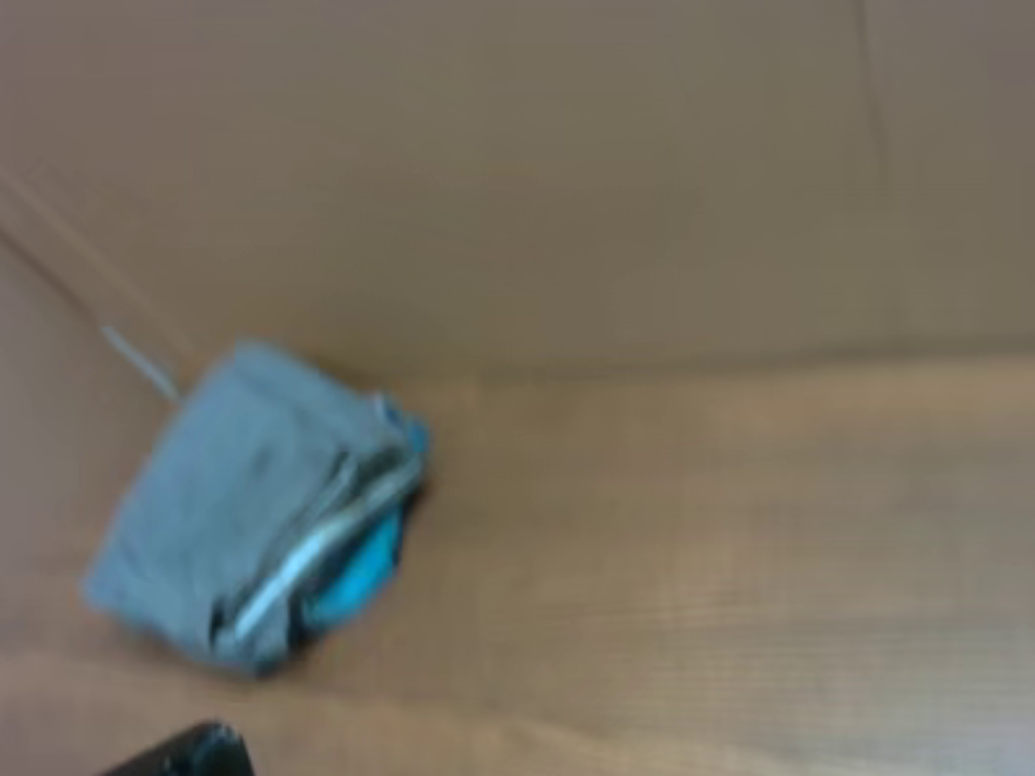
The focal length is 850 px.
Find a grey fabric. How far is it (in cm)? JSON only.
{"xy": [283, 461], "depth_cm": 73.8}
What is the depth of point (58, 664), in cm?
80.7
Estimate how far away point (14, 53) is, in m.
0.726
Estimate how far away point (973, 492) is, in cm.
63.2
